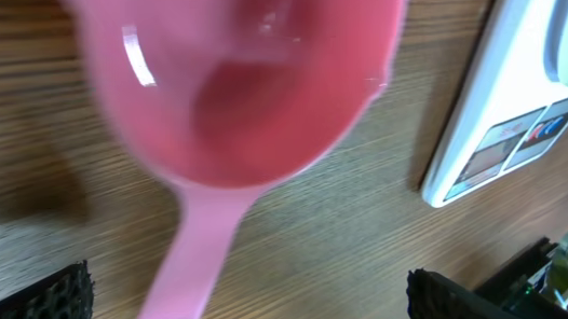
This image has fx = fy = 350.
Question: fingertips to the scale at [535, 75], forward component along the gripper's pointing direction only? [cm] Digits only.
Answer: 10.6

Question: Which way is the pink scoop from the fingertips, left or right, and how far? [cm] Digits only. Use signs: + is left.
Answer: +0.5

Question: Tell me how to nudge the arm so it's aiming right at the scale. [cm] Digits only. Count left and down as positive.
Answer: -14.0, -3.4

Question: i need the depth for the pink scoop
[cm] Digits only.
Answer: 10.3

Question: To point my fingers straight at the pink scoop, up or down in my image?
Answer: up

